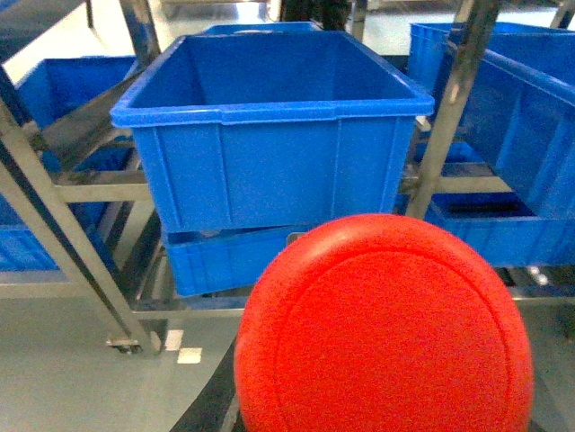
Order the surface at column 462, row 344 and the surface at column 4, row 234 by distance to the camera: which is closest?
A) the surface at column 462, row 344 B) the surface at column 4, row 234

A

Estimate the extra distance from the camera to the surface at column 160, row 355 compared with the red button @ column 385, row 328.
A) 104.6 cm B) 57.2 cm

A

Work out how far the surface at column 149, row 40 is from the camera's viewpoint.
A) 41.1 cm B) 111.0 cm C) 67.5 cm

B

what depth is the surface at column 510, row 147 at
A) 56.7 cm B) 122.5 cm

A

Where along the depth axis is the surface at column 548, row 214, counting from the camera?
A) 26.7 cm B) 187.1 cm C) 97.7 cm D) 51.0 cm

D

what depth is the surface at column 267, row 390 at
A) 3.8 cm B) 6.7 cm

B

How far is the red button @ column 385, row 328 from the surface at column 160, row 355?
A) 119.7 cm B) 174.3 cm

A

